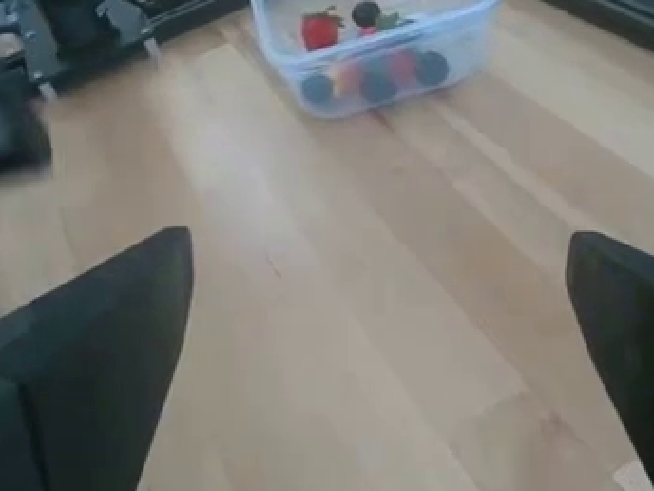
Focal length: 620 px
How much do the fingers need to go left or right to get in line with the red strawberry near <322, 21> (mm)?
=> 14 mm to the left
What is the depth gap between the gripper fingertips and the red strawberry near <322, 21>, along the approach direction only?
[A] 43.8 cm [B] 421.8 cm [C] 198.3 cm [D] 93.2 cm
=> A
